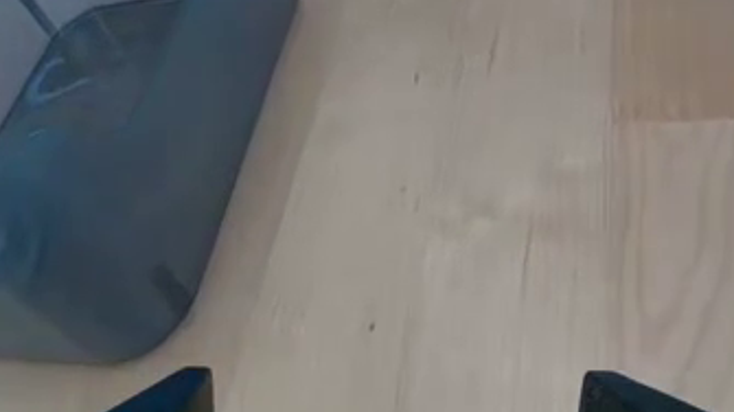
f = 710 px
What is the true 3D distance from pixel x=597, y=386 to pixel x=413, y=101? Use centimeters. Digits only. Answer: 15.2
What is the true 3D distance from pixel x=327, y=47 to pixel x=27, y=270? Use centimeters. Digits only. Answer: 14.5
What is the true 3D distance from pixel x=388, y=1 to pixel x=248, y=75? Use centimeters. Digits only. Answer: 6.7
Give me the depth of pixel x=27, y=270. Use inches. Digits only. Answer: 6.4
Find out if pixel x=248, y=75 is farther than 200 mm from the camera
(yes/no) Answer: Yes.
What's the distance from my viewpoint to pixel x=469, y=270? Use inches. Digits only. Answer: 7.6
